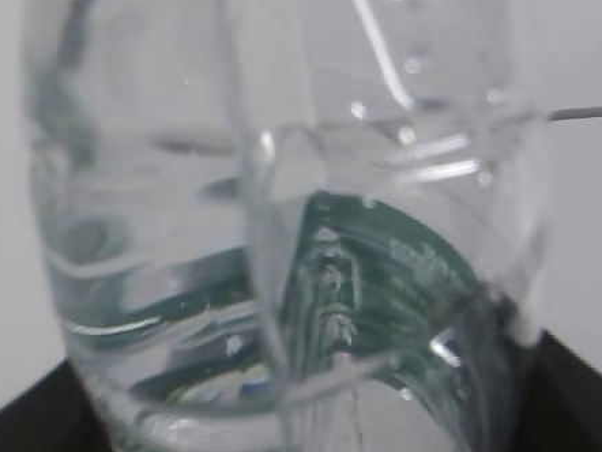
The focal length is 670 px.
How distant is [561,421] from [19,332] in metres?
0.35

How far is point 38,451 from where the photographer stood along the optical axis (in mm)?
73

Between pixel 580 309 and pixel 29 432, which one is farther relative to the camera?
pixel 580 309

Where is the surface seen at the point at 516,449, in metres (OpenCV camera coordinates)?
(0.029, 0.030, 0.091)

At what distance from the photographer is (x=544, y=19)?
33.3 centimetres

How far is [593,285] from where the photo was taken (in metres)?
0.34

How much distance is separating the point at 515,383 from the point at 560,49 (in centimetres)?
28.7

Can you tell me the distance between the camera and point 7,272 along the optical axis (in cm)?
36.9

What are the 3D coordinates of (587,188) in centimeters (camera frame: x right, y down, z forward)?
(14.8, -1.9, 34.1)

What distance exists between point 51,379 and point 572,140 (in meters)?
0.31

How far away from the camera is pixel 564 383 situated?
0.279ft

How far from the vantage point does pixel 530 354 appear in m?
0.09

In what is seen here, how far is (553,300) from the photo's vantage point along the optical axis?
34.5cm

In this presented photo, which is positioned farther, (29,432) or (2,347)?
(2,347)

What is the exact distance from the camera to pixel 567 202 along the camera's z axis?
34.2 centimetres

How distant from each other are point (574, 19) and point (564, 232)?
0.11 meters
